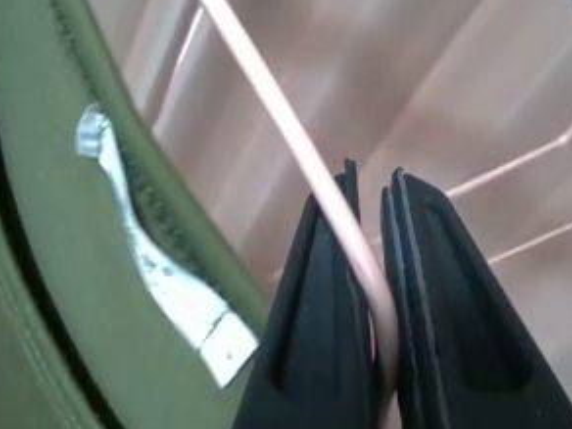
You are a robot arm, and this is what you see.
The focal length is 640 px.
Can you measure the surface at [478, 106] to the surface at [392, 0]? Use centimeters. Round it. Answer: 13 cm.
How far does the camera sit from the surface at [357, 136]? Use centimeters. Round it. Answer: 69 cm.
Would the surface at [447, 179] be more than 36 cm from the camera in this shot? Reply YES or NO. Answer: YES.
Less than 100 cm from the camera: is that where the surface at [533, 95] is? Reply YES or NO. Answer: YES.
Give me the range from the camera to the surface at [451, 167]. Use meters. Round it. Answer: 0.65 m.
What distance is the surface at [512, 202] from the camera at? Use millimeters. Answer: 629 mm.
